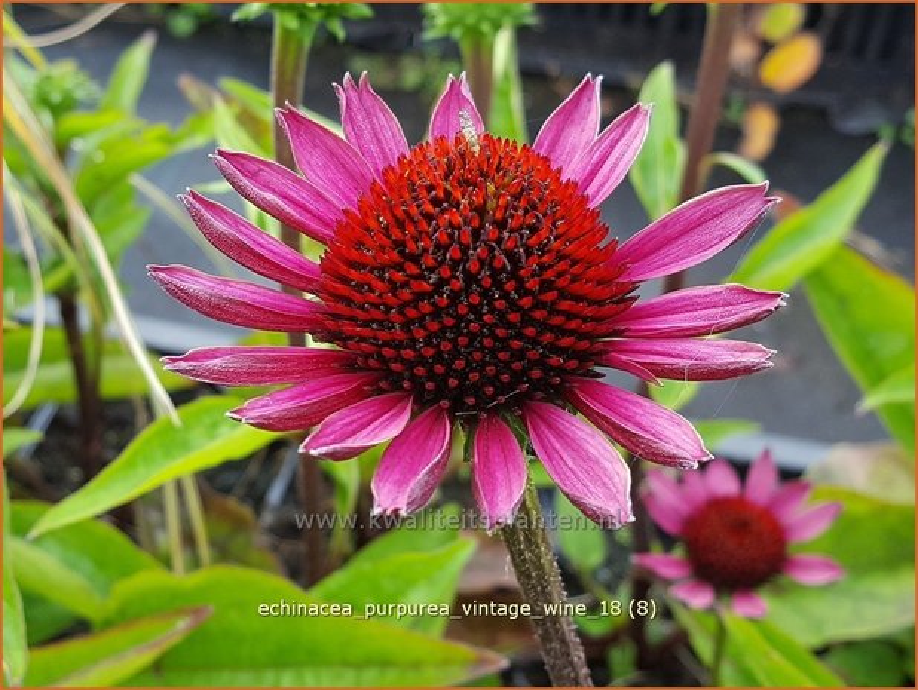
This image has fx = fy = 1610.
(1) I want the one farther from the camera, the flower disc florets at x=471, y=276 or the yellow leaf at x=792, y=63.
Solution: The yellow leaf.
(2) Find the true width of the yellow leaf at x=792, y=63.
Solution: ~0.019 metres.
(3) need width of the flower disc florets at x=471, y=276
Solution: ~0.043 metres.
(4) Estimate the actual length of the pink coneflower flower at x=471, y=299.
Solution: ~0.088 metres.
